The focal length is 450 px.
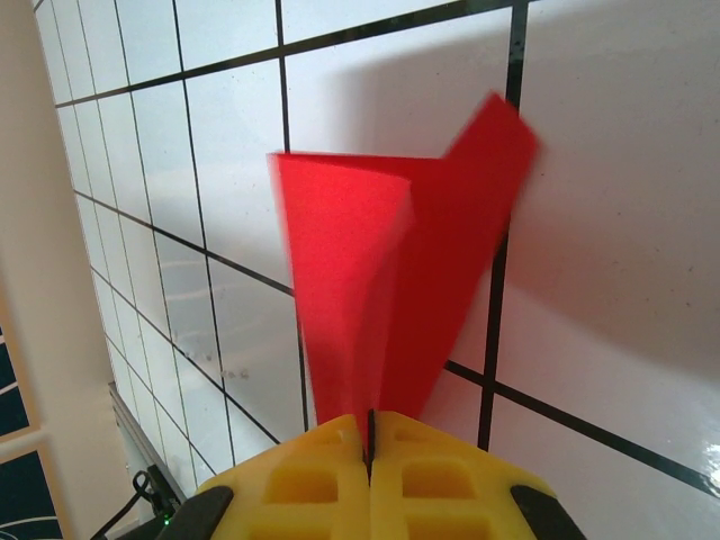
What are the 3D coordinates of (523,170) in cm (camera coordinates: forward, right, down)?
(10.7, 4.0, -2.5)

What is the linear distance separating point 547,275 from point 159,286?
33.1 cm

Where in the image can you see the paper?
[371, 281]

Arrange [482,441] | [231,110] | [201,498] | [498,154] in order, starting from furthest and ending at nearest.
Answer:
[231,110]
[482,441]
[498,154]
[201,498]

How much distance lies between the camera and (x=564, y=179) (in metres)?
0.100

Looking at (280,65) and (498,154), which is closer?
(498,154)

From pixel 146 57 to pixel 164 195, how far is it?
86mm

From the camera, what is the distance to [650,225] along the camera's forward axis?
0.294 feet

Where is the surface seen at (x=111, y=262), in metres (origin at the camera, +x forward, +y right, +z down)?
(0.487, -0.273, -0.013)

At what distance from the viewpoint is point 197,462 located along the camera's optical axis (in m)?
0.402

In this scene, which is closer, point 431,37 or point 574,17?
point 574,17

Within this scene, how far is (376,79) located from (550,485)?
5.06 inches

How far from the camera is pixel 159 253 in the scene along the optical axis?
344 mm

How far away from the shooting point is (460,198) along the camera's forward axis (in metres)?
0.116

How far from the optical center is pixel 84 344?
660mm

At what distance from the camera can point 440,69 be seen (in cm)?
11.8

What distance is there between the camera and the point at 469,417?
0.457 ft

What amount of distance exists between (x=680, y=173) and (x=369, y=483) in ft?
0.262
